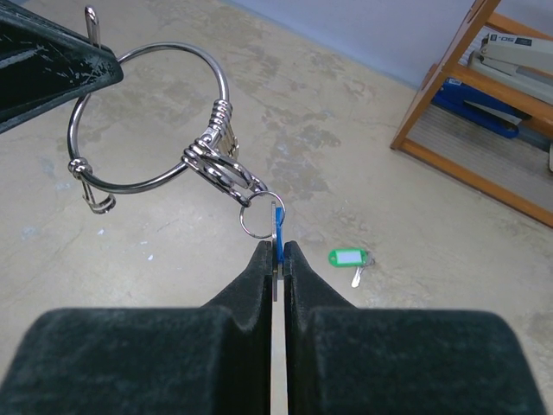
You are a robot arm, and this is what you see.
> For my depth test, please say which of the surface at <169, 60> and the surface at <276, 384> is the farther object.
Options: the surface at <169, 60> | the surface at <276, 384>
the surface at <169, 60>
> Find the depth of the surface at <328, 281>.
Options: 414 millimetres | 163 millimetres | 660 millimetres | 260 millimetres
414 millimetres
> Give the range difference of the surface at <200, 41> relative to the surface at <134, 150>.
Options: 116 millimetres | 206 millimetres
116 millimetres
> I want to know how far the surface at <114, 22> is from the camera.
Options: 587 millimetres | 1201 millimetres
587 millimetres
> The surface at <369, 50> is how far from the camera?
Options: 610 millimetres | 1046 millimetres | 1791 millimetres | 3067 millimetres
610 millimetres
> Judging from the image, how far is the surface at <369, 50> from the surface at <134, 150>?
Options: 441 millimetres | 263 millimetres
441 millimetres
